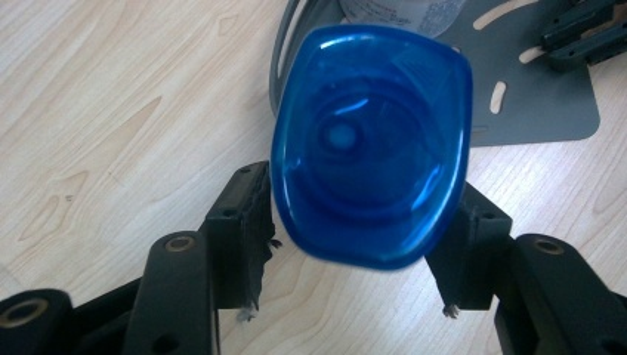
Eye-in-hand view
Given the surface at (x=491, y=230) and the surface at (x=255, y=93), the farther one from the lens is the surface at (x=255, y=93).
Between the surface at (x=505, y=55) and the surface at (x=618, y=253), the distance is 15.1 cm.
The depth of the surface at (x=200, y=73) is 23.2 cm.
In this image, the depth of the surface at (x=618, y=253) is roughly 20.4 cm.
